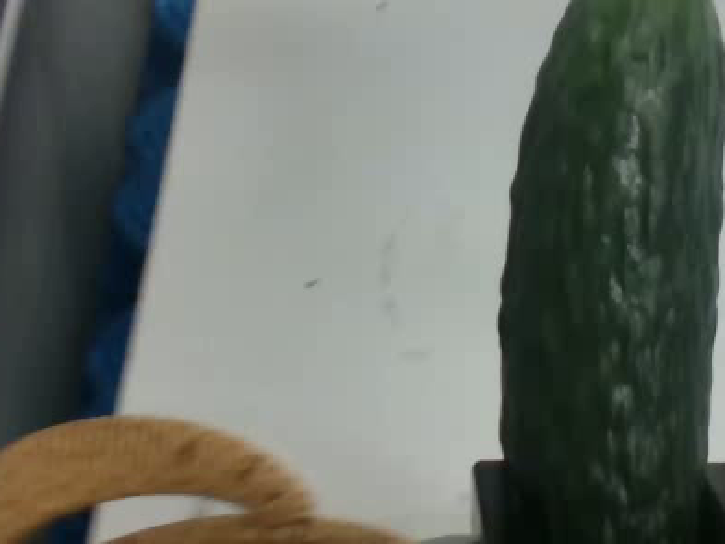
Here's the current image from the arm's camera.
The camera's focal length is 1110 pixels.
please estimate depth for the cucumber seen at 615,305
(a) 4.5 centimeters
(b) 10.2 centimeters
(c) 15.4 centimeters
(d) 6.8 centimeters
(c)
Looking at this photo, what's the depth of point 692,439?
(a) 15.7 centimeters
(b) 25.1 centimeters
(a)
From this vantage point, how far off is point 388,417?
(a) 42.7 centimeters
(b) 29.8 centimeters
(a)
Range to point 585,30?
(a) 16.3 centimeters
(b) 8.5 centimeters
(a)
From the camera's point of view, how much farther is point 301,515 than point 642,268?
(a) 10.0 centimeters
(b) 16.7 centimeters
(b)
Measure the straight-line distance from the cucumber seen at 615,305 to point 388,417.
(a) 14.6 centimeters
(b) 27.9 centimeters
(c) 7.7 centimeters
(b)
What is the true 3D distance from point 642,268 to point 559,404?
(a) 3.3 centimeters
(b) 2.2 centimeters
(b)
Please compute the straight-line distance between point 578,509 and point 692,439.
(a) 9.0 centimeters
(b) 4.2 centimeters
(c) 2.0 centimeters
(c)
